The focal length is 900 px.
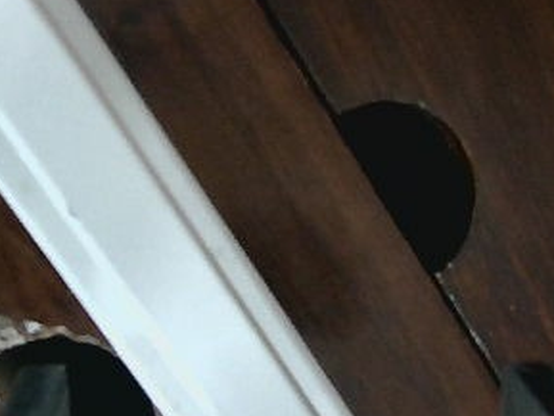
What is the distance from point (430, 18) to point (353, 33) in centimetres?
1.6

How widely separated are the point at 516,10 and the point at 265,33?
0.05m

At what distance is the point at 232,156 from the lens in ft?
0.56

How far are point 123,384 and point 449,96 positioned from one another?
3.33 inches

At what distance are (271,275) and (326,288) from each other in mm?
12

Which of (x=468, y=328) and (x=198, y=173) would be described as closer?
(x=198, y=173)

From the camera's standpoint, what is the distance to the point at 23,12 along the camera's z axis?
128 millimetres

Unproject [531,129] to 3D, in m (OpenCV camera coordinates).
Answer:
(0.051, -0.016, 0.185)

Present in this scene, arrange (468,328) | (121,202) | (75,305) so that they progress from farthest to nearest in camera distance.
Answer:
(468,328), (75,305), (121,202)

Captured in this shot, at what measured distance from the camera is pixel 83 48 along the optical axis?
137mm

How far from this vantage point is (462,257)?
0.19 meters

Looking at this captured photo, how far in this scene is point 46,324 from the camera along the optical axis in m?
0.17

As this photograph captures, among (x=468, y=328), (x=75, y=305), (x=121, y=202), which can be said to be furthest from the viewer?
(x=468, y=328)

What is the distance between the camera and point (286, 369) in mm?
149

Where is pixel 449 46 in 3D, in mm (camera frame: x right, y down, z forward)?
(34, -32, 177)

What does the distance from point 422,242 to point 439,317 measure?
0.02 m

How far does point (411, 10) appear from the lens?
173 mm

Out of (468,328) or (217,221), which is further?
(468,328)

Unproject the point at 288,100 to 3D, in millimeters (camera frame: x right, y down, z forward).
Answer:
(2, -20, 170)

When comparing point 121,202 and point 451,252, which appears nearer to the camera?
point 121,202

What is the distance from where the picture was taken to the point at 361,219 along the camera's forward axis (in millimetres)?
179

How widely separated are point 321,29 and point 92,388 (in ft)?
0.26

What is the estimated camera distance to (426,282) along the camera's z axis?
0.18 meters
